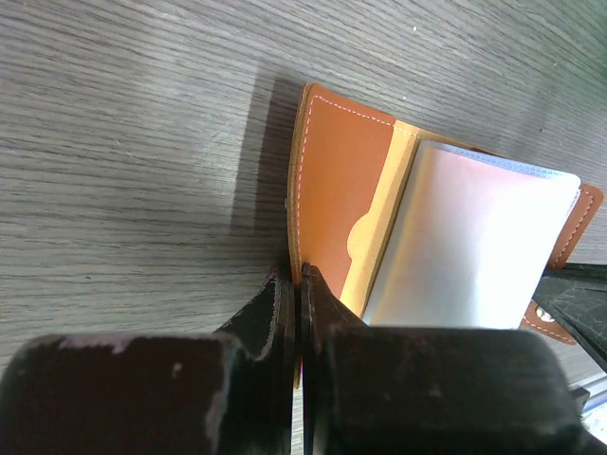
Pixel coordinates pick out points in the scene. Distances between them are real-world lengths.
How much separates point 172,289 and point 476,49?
0.164m

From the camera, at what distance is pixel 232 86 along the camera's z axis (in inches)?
4.63

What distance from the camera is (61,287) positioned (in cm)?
11.3

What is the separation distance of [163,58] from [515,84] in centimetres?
17.1

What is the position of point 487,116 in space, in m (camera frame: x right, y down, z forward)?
(0.092, -0.057, 0.185)

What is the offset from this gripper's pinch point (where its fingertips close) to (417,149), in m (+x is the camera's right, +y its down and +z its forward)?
(0.053, -0.053, 0.013)

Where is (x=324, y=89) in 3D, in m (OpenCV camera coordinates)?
(0.007, -0.049, 0.129)

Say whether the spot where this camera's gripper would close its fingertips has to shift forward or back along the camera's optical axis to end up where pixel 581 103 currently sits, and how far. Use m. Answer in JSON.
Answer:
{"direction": "forward", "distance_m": 0.077}

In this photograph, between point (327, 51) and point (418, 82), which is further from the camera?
point (418, 82)

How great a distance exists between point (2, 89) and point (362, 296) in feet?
0.494

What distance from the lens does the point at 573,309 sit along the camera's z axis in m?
0.159

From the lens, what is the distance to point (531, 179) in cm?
14.1

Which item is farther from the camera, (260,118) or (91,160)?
(260,118)

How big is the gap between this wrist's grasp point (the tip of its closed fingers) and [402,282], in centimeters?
5.2

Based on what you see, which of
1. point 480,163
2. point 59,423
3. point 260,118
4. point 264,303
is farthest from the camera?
point 480,163

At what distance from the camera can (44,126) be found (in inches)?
3.81

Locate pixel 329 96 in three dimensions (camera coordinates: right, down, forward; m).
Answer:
(0.009, -0.047, 0.130)

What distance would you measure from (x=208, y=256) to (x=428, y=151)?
10.0 cm

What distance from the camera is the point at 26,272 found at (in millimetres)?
106

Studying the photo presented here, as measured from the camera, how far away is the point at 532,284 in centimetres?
15.6

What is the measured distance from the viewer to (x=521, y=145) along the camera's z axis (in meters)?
0.209

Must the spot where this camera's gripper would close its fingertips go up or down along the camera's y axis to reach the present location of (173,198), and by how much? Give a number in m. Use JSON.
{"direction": "up", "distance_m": 0.028}

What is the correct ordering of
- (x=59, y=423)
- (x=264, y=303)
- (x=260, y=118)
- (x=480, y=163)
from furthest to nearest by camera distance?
1. (x=480, y=163)
2. (x=260, y=118)
3. (x=264, y=303)
4. (x=59, y=423)

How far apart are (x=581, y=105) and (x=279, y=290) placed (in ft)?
0.760

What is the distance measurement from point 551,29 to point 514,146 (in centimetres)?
5.9

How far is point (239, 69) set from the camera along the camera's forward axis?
4.60 inches
